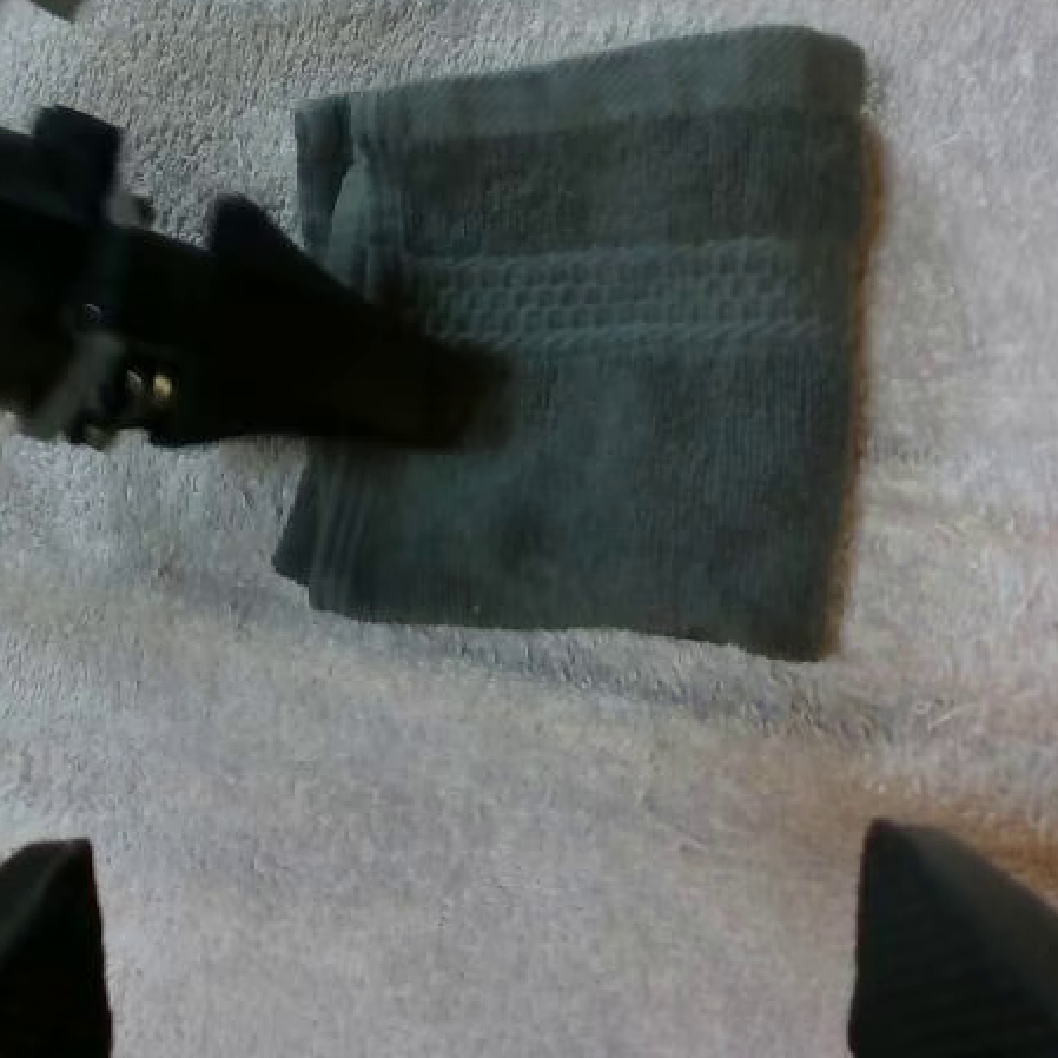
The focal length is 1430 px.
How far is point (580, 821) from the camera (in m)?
0.363
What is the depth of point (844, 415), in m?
0.347
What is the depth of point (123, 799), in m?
0.420
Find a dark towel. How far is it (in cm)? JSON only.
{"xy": [630, 222], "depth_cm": 36.5}
